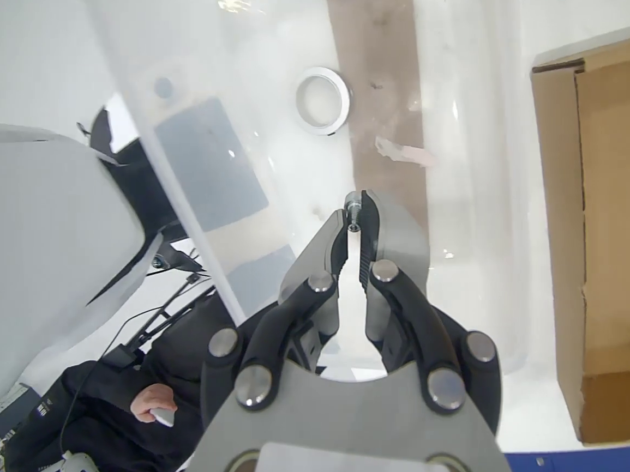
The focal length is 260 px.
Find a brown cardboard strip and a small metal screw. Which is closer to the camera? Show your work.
Brown cardboard strip: at (377, 41), depth: about 18.5 cm
Small metal screw: at (354, 205), depth: about 12.7 cm
Comparison: 12.7 < 18.5
Closer to the camera: small metal screw
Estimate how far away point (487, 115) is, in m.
0.19
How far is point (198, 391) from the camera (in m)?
0.78
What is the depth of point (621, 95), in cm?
15.9
